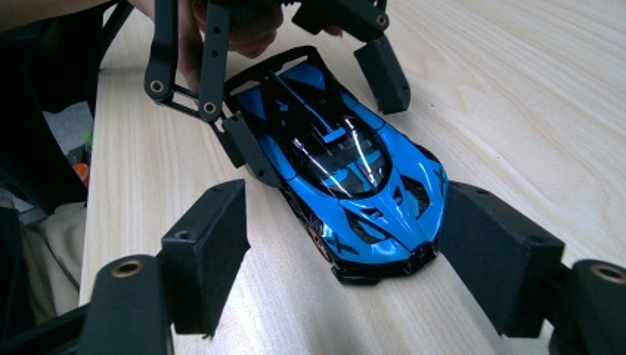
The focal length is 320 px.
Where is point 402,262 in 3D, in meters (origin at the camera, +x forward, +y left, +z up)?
(0.133, -0.037, -0.035)

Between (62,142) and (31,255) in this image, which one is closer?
(31,255)

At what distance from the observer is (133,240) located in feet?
0.572

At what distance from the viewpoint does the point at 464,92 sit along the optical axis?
20.6cm

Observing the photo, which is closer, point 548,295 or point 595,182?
point 548,295

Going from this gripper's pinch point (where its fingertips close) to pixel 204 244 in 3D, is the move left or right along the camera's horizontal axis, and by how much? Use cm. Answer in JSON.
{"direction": "left", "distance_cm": 3.1}

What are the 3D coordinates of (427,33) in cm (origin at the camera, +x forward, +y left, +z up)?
(25.4, -9.1, 11.5)

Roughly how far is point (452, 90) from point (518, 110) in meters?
0.040

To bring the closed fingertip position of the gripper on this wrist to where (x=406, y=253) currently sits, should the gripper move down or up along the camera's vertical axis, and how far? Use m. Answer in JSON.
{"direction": "down", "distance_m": 0.025}

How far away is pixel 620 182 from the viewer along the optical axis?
15.1 centimetres

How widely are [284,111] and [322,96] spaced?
0.073 ft

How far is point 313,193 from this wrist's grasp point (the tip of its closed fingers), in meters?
0.036

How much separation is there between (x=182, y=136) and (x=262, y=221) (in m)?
0.098

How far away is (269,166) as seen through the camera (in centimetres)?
14.9

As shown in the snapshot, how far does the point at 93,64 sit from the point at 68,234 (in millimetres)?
164

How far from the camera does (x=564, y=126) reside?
0.176m

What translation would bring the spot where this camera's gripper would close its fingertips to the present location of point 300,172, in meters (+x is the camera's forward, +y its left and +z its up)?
(0.041, 0.015, 0.009)

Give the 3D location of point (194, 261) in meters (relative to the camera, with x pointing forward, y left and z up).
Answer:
(0.065, 0.024, -0.017)

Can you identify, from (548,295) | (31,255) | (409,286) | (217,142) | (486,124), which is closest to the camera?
(548,295)

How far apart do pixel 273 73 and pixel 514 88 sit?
15.1 cm

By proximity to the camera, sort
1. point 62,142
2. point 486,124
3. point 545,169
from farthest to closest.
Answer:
point 62,142, point 486,124, point 545,169

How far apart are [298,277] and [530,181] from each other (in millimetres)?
124

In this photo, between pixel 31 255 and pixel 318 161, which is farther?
pixel 31 255

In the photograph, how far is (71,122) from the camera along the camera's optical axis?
4.220 feet

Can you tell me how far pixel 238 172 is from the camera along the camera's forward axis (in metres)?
0.193

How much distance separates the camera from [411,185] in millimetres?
144

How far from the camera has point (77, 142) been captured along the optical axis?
128.1 centimetres
